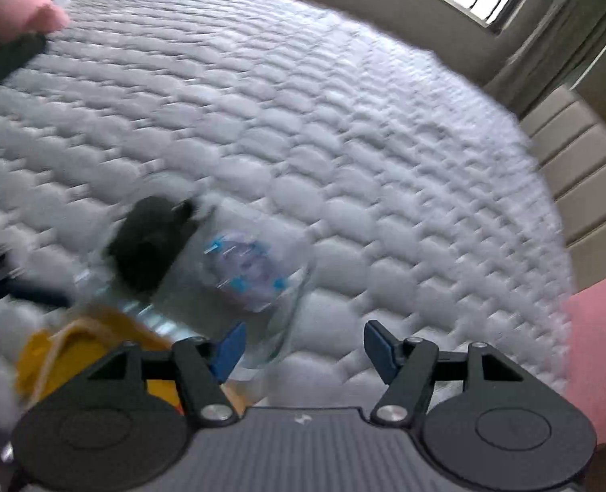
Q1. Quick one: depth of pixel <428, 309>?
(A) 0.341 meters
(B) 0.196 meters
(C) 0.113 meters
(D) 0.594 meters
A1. A

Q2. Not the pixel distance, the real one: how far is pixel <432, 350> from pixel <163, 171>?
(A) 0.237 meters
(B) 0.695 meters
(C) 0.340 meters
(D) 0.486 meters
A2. C

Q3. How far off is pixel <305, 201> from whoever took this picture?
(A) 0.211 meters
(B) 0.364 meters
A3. B

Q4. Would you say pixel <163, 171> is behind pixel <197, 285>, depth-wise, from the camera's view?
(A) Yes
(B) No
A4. A

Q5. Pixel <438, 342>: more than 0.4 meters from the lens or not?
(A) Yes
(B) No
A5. B

